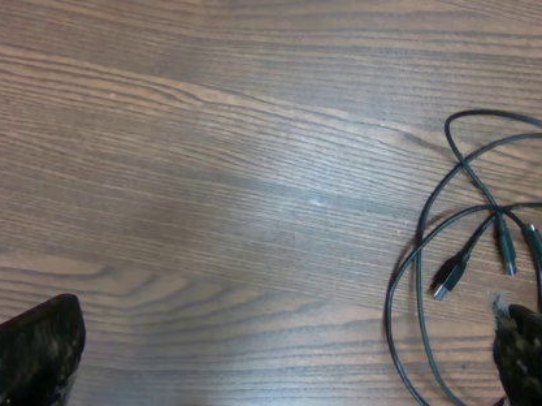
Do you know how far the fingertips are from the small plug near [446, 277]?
around 30.6 cm

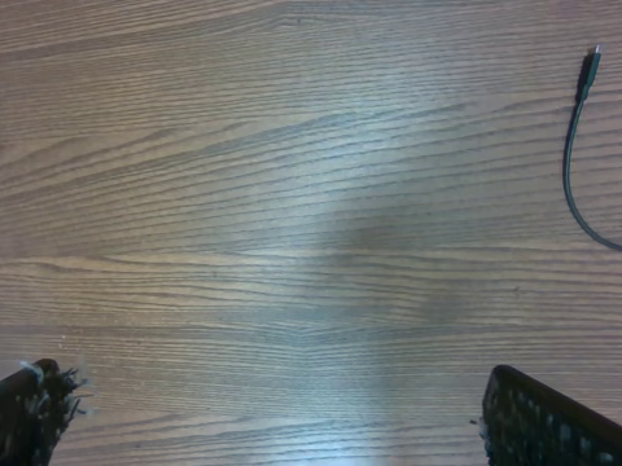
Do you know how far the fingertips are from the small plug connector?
around 37.8 cm

